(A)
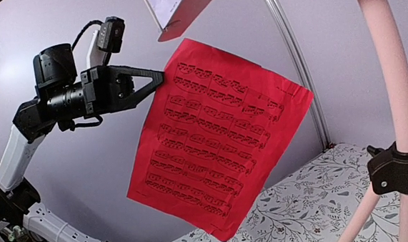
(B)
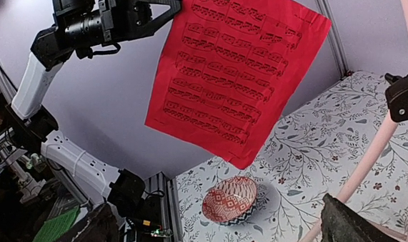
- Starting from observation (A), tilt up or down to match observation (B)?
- Down
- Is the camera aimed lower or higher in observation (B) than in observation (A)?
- Lower
